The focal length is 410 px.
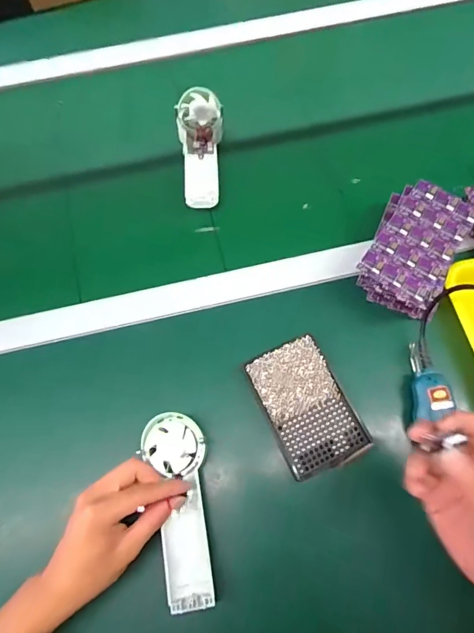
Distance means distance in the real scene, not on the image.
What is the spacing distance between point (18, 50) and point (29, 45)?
2.5cm

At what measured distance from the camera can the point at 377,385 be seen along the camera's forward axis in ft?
1.568

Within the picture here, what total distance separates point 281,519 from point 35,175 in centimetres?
57.4

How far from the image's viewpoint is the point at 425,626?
37.1 centimetres

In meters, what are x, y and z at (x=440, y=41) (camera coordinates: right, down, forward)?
(0.395, -0.534, 0.795)

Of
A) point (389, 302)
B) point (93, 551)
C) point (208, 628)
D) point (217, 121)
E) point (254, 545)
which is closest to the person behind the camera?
point (93, 551)

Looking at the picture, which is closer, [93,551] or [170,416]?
[93,551]

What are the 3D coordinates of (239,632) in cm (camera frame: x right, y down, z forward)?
(0.2, 30.1, 38.9)

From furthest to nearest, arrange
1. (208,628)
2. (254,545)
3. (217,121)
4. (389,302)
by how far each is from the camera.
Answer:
(217,121) → (389,302) → (254,545) → (208,628)

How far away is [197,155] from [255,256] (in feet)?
0.524

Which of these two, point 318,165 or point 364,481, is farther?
point 318,165

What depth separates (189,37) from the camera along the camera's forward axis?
68.3cm

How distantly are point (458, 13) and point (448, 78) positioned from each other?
0.352 feet

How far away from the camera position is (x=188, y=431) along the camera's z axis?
0.414m

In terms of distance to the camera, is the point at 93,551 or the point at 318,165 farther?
the point at 318,165

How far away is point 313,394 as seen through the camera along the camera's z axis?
0.446 metres

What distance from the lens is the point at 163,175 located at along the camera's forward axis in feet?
1.846

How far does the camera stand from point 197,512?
39.7 cm

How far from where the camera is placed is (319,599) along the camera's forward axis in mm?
401

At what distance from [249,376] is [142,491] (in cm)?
15.7

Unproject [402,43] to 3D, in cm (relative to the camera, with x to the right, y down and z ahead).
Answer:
(33.2, -54.9, 82.3)

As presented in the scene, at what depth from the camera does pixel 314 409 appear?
1.455 ft

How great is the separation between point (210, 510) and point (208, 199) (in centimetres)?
36.7
